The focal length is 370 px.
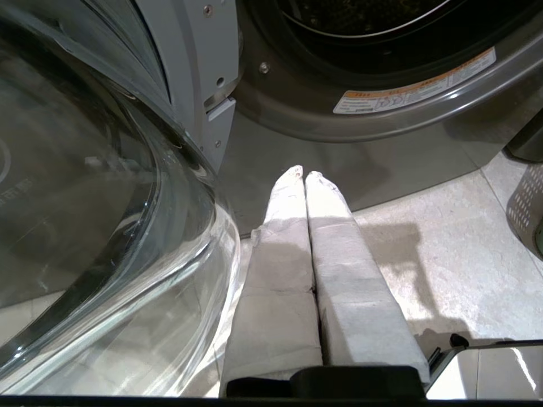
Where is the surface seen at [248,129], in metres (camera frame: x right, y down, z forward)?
(-0.028, -0.092, 0.457)

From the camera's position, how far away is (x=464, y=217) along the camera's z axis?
775mm

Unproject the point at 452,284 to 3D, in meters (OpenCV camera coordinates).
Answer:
(0.354, 0.158, 0.715)

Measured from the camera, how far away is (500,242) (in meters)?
0.750

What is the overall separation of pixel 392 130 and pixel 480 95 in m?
0.135

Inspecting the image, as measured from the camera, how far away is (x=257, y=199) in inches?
24.48

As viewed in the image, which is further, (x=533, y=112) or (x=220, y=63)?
(x=533, y=112)

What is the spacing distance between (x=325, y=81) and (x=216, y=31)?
22.8cm

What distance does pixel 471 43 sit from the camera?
485 millimetres

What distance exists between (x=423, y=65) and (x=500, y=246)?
0.456 meters

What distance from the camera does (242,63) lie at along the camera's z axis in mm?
393

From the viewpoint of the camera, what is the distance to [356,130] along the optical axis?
0.522 meters

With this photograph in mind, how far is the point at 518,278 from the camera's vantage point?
0.717 metres

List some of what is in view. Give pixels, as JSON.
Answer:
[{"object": "glass door", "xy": [48, 197]}]

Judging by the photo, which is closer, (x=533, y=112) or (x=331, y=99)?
(x=331, y=99)

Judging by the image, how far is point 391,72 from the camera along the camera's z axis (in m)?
0.486

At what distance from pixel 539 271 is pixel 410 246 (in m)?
0.253

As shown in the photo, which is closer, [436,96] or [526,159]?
[436,96]
